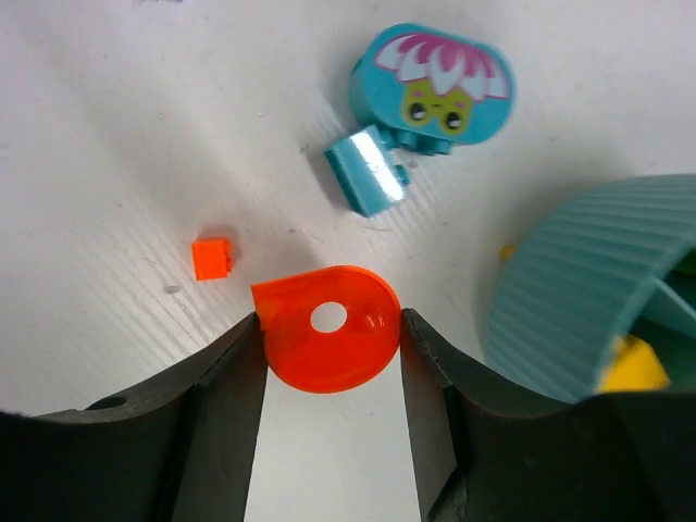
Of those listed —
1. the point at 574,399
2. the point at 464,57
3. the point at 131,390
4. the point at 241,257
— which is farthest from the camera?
the point at 241,257

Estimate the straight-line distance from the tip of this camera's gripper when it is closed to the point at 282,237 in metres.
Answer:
0.062

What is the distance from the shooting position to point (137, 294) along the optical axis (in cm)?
19.0

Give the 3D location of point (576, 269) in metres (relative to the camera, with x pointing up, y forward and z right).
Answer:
(-0.002, 0.149, 0.079)

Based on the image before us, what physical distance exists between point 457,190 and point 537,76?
0.213ft

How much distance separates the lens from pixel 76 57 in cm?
16.6

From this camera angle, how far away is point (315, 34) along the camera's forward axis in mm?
180

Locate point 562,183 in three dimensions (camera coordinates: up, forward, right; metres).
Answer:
(0.041, 0.215, 0.107)

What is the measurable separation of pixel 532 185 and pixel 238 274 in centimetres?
14.9

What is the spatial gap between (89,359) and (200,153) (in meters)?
0.105

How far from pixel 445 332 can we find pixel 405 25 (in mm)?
141

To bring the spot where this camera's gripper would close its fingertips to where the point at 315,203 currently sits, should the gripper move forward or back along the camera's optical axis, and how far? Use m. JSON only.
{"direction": "forward", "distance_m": 0.046}

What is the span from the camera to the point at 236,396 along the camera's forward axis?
0.102 metres

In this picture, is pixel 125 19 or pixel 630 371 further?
pixel 125 19

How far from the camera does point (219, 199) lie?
7.37 inches

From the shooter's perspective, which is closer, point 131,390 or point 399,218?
point 131,390

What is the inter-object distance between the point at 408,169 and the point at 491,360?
95mm

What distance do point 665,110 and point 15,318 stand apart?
0.322 metres

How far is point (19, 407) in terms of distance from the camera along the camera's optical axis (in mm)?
191

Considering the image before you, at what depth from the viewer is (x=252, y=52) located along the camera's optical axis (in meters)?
0.177

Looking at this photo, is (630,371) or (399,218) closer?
(630,371)

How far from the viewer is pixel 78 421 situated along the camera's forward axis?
0.045 meters

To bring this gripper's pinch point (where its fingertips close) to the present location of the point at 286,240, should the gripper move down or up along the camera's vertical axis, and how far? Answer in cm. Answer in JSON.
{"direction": "up", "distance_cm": 3.0}

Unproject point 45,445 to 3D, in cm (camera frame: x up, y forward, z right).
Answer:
(-1.9, 4.4, -3.2)

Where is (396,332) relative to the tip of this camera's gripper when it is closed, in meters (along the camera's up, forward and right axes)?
(-0.004, 0.000, 0.021)

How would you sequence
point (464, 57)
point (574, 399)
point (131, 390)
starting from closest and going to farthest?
point (131, 390) < point (574, 399) < point (464, 57)

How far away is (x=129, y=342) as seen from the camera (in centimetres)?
19.3
